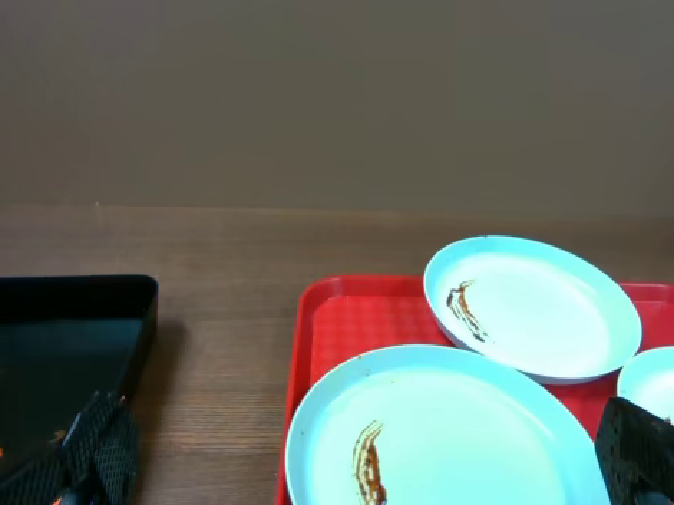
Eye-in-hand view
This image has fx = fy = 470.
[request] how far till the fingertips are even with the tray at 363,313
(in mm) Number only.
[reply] 282
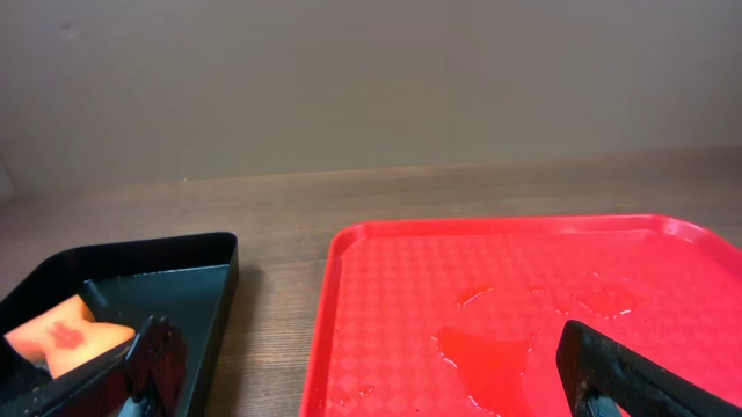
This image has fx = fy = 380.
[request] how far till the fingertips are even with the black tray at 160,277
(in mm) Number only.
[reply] 249
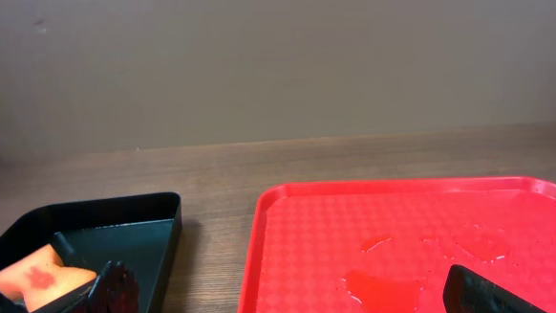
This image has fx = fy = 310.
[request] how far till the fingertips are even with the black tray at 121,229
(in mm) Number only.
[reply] 250
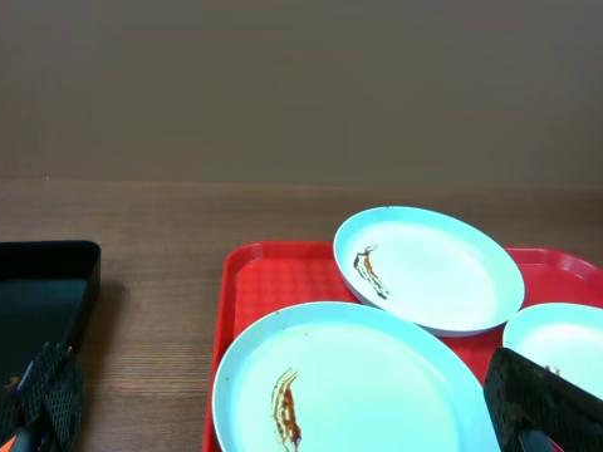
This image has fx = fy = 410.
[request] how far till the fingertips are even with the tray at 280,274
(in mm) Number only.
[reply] 282
